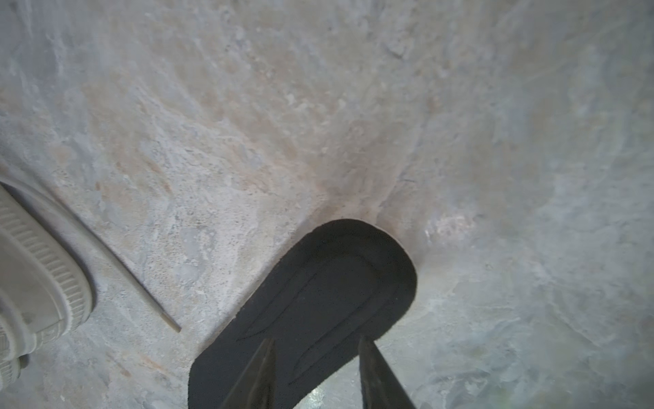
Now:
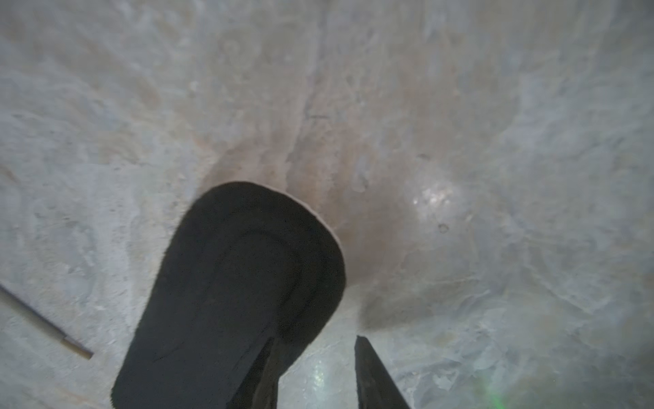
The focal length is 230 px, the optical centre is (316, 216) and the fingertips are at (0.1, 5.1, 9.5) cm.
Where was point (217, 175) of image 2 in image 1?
[325, 208]
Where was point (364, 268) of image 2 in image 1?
[423, 289]
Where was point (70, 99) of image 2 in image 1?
[231, 145]
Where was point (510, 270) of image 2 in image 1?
[537, 304]
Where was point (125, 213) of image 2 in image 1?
[245, 225]
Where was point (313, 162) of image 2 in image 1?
[399, 209]
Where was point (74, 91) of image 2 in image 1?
[236, 141]
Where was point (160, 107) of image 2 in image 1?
[296, 159]
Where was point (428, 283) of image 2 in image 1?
[472, 306]
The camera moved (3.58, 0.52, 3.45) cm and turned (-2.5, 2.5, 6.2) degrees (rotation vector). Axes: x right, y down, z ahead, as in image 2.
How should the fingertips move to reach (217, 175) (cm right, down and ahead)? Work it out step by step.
Match in image 1: (325, 208)
Lens distortion: small
Without the rotation = (325, 208) rotated by (2.5, -2.5, -6.2) degrees = (314, 198)
Disparity in x = 314 - 217 = 97 px
Pixels from centre = 314 - 316 = -2 px
Depth = (focal length * move right - pixels from centre * move ahead) / disparity = (230 * 3.58 - (-2) * 3.45) / 97 = (823.4 - (-6.9)) / 97 = 830.3 / 97 = 8.6 cm
Right of the camera = (x - centre x) * depth / focal length = (217 - 316) * 8.6 / 230 = -3.7 cm
Down from the camera = (y - centre y) * depth / focal length = (175 - 216) * 8.6 / 230 = -1.5 cm
From the fingertips = (right, down, depth) - fingertips = (-3.7, -1.5, 8.6) - (0.1, 5.1, 9.5) = (-3.8, -6.6, -0.9) cm
Is that point where the fingertips would close? no
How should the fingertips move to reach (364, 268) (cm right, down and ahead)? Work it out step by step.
Match in image 1: (423, 289)
Lens distortion: small
Without the rotation = (423, 289) rotated by (2.5, -2.5, -6.2) degrees = (416, 266)
Disparity in x = 416 - 364 = 52 px
Pixels from centre = 416 - 316 = 100 px
Depth = (focal length * move right - pixels from centre * move ahead) / disparity = (230 * 3.58 - 100 * 3.45) / 52 = (823.4 - 345) / 52 = 478.4 / 52 = 9.2 cm
Right of the camera = (x - centre x) * depth / focal length = (364 - 316) * 9.2 / 230 = 1.9 cm
Down from the camera = (y - centre y) * depth / focal length = (268 - 216) * 9.2 / 230 = 2.1 cm
From the fingertips = (right, down, depth) - fingertips = (1.9, 2.1, 9.2) - (0.1, 5.1, 9.5) = (1.8, -3.0, -0.3) cm
Is that point where the fingertips would close? no
